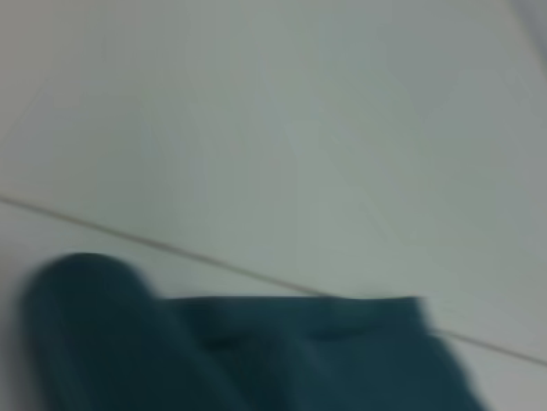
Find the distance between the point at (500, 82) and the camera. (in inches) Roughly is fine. 31 in
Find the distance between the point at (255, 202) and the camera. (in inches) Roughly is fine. 16 in
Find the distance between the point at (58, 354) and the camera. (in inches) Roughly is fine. 10 in
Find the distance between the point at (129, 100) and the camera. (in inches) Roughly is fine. 16 in
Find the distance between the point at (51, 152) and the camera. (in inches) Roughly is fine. 13 in
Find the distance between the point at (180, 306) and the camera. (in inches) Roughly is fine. 13 in
